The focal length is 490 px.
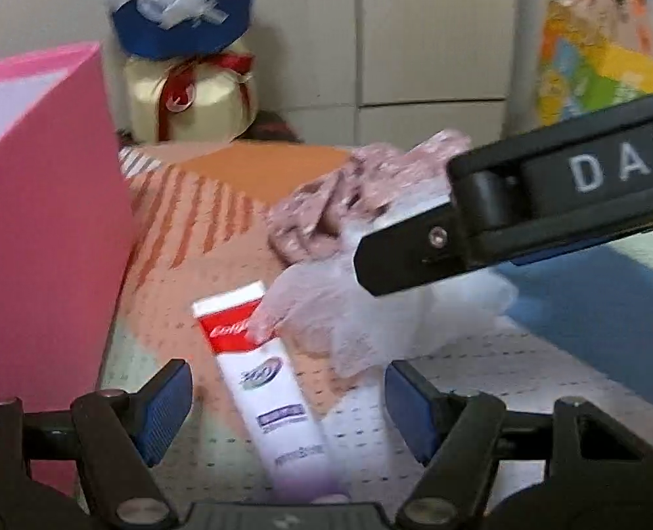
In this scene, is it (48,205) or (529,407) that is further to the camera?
(529,407)

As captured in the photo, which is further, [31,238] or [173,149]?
[173,149]

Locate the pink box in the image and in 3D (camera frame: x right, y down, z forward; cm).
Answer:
(16, 309), at (-8.7, 1.3, 11.8)

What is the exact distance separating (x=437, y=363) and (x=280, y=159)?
229 mm

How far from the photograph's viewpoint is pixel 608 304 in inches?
9.08

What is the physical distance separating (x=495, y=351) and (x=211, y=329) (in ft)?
0.401

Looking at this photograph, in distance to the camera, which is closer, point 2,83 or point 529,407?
point 529,407

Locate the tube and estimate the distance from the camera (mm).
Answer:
[278,409], 164 mm

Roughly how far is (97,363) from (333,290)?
10.3 centimetres

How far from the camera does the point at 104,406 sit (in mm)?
88

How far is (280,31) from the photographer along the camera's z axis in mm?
791

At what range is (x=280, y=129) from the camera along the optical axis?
0.760 metres

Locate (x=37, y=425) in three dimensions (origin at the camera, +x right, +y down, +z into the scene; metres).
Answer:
(-0.057, 0.033, 0.082)

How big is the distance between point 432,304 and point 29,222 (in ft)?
0.453

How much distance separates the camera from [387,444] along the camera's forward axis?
166mm

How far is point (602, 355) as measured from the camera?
7.87 inches

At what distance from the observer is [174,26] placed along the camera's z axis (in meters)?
0.525

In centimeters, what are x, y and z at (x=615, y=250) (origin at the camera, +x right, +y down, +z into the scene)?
(18.5, -0.9, 27.5)

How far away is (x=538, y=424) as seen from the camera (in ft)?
0.300
